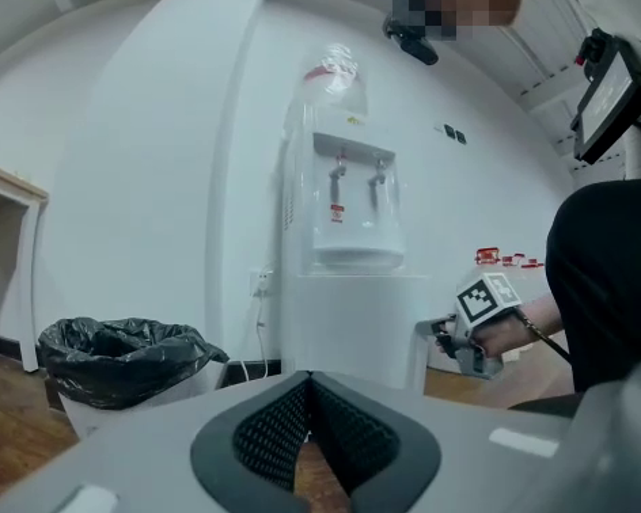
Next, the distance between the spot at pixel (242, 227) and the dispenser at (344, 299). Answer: 44.4 cm
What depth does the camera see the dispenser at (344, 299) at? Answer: Somewhere near 45.7 cm.
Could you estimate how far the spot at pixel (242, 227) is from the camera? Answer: Close to 68.4 cm.
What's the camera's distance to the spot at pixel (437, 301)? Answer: 90.9 cm from the camera.
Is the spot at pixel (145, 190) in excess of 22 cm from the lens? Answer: Yep.
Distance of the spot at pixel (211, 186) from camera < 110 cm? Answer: Yep.
